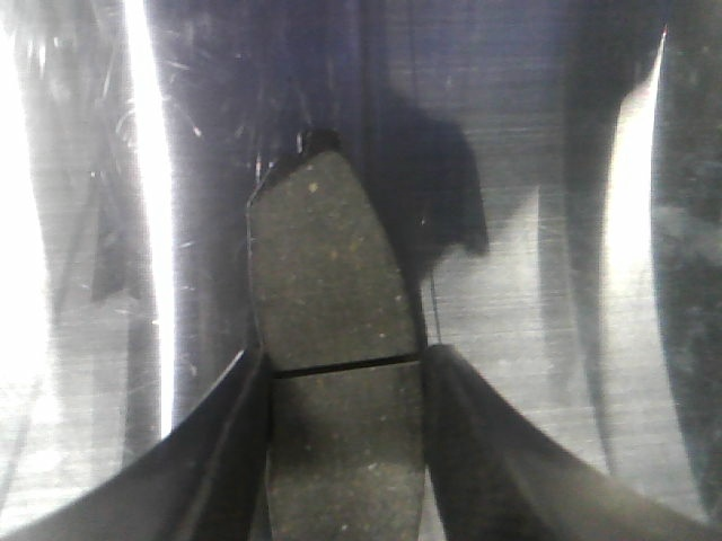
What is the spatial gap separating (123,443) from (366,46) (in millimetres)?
123

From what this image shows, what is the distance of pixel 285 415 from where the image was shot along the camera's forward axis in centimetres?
11.6

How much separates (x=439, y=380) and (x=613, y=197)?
8.1cm

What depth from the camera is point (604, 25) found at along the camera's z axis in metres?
0.15

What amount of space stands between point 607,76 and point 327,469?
12.1cm

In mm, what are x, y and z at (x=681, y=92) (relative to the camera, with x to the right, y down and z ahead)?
(90, -41, 151)

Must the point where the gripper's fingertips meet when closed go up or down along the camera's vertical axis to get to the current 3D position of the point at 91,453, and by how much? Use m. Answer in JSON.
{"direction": "down", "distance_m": 0.026}

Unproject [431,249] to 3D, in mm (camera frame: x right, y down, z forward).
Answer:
(22, 1, 147)

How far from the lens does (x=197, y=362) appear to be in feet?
0.48

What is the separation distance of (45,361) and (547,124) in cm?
14.2

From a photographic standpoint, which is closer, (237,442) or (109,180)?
(237,442)

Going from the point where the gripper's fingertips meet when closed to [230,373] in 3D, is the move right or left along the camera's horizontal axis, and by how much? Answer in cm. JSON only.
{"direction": "left", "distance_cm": 2.1}

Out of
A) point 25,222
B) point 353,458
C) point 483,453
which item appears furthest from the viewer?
point 25,222

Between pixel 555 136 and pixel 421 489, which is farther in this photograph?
pixel 555 136

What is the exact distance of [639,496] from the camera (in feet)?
0.22

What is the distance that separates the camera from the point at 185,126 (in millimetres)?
141

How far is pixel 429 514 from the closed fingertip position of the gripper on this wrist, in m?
0.04

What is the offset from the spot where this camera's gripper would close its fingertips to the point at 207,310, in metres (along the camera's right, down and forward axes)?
(-0.037, -0.013, 0.025)

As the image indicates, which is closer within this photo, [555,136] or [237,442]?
[237,442]

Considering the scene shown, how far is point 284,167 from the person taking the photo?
0.435 ft

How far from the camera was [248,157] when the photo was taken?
0.14 meters

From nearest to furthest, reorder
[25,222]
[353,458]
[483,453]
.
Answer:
1. [483,453]
2. [353,458]
3. [25,222]

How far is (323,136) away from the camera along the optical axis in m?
0.14

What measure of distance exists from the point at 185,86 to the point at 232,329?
2.52 inches

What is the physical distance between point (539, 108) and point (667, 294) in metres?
0.07

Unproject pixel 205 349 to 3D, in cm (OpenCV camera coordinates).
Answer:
(-3.7, 2.8, 14.7)

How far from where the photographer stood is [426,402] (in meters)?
0.12
